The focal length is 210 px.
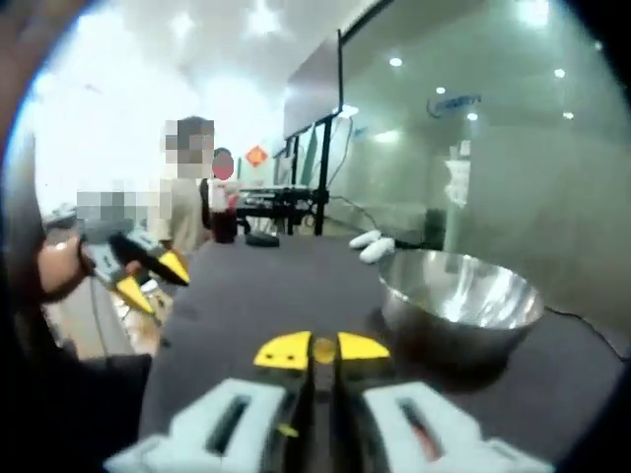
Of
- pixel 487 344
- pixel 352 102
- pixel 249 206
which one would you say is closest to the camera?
pixel 487 344

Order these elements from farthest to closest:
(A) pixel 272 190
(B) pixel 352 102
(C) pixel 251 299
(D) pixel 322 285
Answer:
1. (B) pixel 352 102
2. (A) pixel 272 190
3. (D) pixel 322 285
4. (C) pixel 251 299

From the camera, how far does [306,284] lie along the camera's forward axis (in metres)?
0.36

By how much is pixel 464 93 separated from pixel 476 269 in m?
0.63

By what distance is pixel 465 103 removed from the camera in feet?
1.50

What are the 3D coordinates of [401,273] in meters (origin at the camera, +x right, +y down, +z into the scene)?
(0.101, 0.045, 0.253)

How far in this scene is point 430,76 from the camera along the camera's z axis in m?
0.55

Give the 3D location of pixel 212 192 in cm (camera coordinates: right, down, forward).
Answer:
(-32.1, -13.3, 52.6)

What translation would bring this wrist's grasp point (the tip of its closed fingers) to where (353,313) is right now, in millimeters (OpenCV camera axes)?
(31, 51, 151)

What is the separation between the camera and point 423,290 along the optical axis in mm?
255

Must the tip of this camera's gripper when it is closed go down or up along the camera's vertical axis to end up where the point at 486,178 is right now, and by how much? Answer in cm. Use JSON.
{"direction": "up", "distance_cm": 23.3}

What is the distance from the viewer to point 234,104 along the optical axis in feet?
8.48

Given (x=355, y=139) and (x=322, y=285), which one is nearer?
(x=322, y=285)

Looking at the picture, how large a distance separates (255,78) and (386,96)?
2621 millimetres

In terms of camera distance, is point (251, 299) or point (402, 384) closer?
point (402, 384)

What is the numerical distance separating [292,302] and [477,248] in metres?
0.56

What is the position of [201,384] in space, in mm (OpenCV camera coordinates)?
(-108, 129, 125)

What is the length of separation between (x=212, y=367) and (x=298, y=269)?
29.0 cm

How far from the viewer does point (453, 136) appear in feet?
1.78

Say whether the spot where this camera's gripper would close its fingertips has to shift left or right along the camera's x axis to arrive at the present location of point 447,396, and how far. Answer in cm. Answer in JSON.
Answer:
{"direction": "right", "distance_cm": 10.3}

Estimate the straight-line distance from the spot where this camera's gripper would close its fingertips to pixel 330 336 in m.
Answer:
0.11

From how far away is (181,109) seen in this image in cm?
224.7

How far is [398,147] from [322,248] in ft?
1.93

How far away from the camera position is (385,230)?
0.94m

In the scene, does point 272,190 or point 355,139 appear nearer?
point 272,190

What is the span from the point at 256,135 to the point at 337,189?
97.29 inches

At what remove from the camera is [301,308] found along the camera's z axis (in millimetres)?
281
